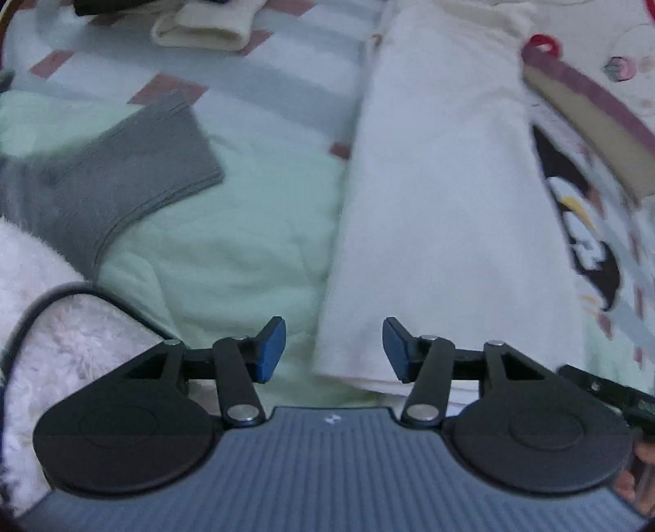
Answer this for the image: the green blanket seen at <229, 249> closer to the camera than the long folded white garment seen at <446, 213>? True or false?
True.
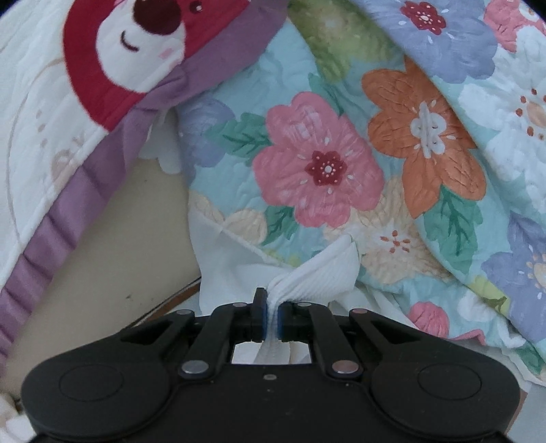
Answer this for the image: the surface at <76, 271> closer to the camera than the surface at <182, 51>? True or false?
False.
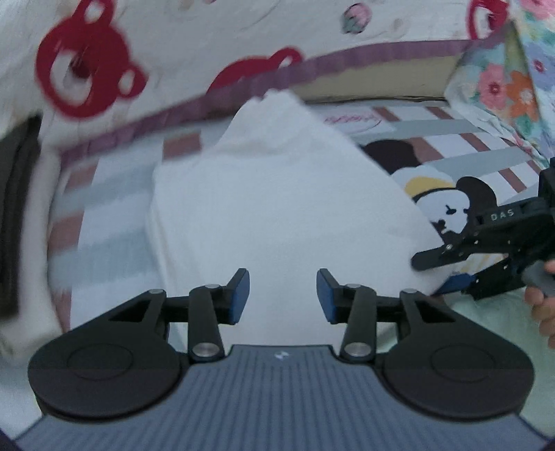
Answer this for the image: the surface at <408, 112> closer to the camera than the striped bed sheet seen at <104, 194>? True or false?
False.
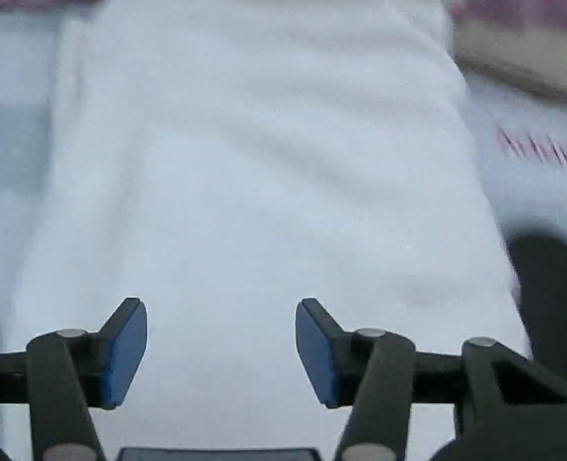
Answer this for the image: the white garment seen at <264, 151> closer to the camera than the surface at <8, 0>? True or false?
True.
